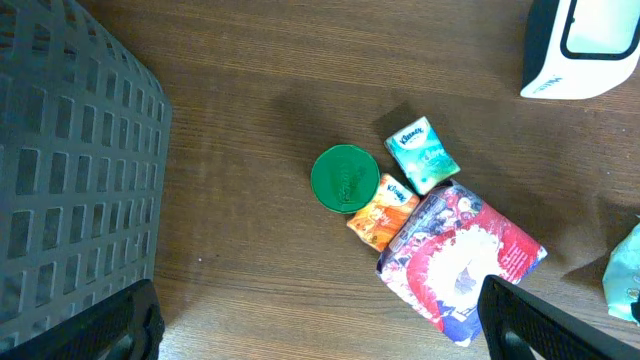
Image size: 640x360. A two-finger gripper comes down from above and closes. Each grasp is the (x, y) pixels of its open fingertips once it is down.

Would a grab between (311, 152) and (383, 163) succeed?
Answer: Yes

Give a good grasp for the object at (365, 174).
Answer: [[319, 147], [369, 213]]

